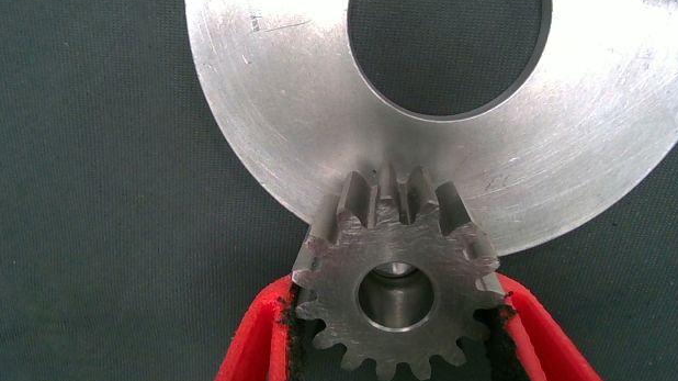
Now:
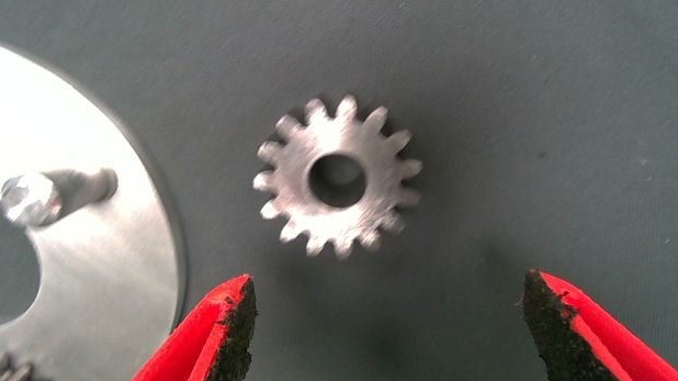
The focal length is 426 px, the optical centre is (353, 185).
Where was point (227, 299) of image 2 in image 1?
on the gripper
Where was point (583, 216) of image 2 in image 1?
out of view
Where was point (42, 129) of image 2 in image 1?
out of view
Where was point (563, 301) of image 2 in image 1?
on the gripper
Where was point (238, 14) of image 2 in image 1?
out of view
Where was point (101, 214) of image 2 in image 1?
[657, 5]
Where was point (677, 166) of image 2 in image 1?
out of view
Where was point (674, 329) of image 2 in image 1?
out of view
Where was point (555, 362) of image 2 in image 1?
on the gripper
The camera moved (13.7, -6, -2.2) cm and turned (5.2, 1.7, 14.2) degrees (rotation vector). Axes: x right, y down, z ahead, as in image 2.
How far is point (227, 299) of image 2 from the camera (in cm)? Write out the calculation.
Same point in image 1: it moves with the camera, so can't triangulate
Depth by eye ≈ 8.6 cm
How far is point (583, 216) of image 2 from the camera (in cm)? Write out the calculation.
Same point in image 1: out of view, so can't triangulate
Depth by eye ≈ 13.6 cm
